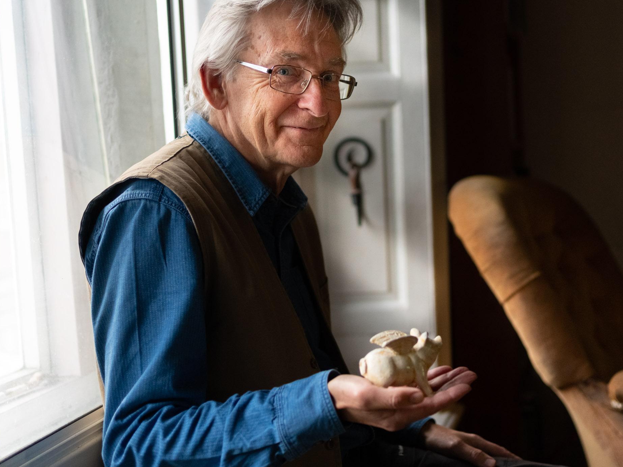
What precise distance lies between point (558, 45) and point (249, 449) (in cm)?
254

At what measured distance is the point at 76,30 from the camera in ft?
4.05

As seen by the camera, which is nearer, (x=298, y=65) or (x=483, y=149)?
(x=298, y=65)

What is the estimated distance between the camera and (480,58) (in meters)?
2.47

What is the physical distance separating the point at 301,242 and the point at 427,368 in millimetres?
446

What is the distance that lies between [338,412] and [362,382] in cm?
5

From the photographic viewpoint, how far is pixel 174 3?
1.50 m

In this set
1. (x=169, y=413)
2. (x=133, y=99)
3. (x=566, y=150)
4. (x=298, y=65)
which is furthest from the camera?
(x=566, y=150)

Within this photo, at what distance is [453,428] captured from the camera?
77.5 inches

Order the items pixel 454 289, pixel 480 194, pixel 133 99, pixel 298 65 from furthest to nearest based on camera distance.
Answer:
pixel 454 289
pixel 480 194
pixel 133 99
pixel 298 65

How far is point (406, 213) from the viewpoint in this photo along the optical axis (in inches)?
77.6

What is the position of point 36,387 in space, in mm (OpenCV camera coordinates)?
(-417, 234, 1150)

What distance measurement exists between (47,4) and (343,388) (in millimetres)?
786

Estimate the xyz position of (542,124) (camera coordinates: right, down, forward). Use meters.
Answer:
(0.95, -0.45, 2.93)

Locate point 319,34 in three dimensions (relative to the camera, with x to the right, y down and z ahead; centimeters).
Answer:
(1, -29, 107)

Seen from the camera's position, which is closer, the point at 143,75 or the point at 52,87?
the point at 52,87

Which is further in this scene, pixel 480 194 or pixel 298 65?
pixel 480 194

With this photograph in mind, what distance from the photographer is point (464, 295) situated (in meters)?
2.47

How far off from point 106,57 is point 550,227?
1.18m

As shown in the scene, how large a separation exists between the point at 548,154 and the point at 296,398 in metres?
2.41

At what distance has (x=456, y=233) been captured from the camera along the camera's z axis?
195 cm

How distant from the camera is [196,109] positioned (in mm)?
1149

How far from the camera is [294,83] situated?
106cm
